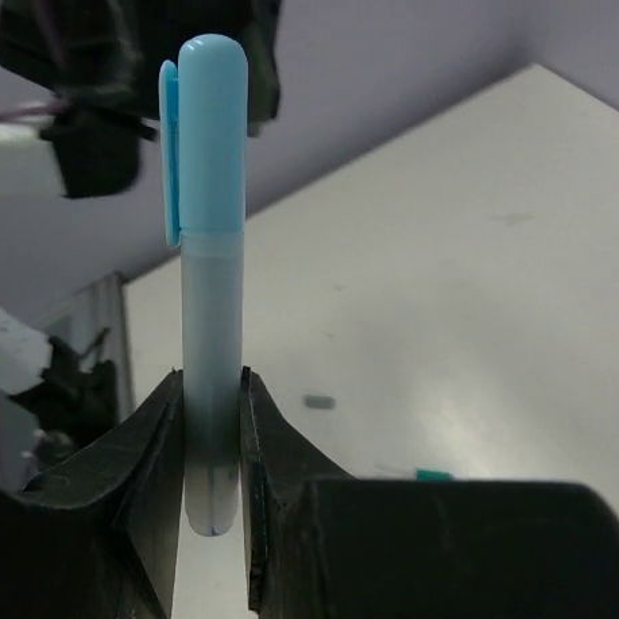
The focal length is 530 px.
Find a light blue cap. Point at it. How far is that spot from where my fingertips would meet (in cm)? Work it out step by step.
Where the fingertips would meet: pixel (213, 384), depth ≈ 14.9 cm
Light blue cap: pixel (202, 92), depth ≈ 11.1 cm
Ahead = object depth - fingertip depth = 11.1 - 14.9 = -3.8 cm
Right of the fingertips ≈ -0.1 cm
Down from the fingertips ≈ -6.6 cm
Straight-line distance = sqrt(ahead^2 + right^2 + down^2) = sqrt((-3.8)^2 + (-0.1)^2 + (-6.6)^2) = 7.6 cm
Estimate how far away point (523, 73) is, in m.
0.74
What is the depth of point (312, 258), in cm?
72.1
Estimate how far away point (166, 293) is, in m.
0.82
